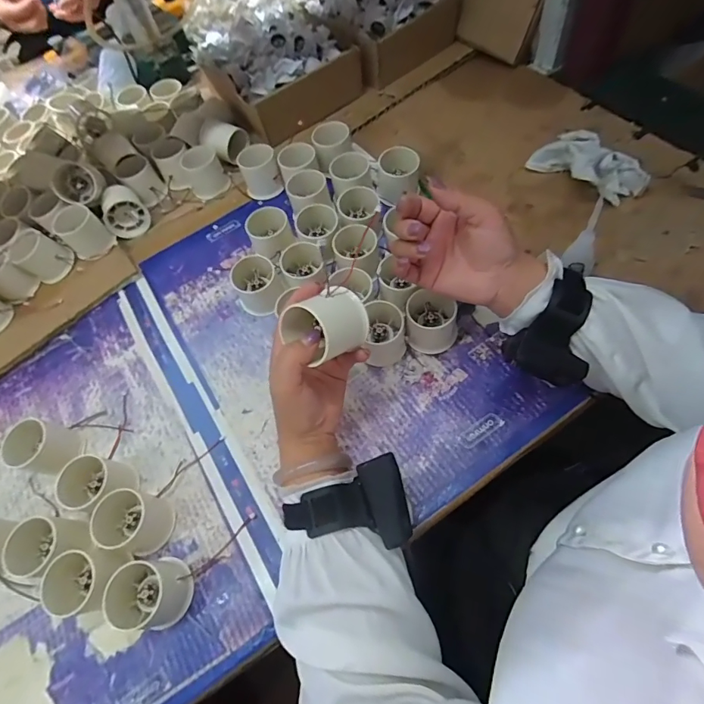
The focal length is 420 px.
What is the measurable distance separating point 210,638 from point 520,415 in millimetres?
349

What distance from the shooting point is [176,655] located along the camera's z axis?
36.8 cm

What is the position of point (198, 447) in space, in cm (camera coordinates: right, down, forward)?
(-16.3, 10.2, 45.1)

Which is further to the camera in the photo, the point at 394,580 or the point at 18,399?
the point at 18,399

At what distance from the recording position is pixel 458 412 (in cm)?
43.0

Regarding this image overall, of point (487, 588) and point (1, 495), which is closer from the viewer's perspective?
point (487, 588)

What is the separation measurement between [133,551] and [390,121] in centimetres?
64.5

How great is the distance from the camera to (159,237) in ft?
1.956

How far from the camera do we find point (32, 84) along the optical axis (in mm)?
799

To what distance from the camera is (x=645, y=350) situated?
35.8cm

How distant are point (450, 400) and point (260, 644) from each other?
27.9 centimetres

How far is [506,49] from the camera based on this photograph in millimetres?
678

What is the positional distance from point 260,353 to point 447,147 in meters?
0.403

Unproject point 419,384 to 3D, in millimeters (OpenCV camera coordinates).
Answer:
(72, 34, 448)

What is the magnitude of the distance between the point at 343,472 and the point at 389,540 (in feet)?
0.213

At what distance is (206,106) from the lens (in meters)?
0.646

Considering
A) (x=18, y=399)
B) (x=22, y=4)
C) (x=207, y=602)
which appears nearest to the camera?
(x=207, y=602)

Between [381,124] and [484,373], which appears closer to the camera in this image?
[484,373]

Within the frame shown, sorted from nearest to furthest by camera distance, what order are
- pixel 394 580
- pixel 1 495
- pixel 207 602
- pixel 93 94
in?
1. pixel 394 580
2. pixel 207 602
3. pixel 1 495
4. pixel 93 94

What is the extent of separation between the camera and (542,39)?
26.04 inches

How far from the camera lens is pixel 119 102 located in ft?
2.289

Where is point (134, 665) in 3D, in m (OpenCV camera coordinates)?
(-0.190, 0.274, 0.371)

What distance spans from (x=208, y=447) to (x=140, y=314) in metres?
0.205
